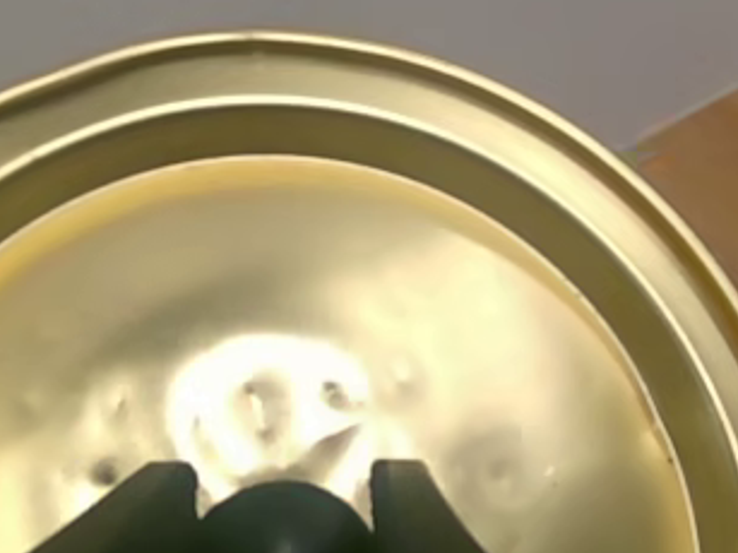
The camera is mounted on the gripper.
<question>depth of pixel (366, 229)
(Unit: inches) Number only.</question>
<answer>6.1</answer>
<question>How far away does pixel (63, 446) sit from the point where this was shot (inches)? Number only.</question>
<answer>5.7</answer>
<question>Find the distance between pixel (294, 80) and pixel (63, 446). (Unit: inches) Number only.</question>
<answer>2.7</answer>
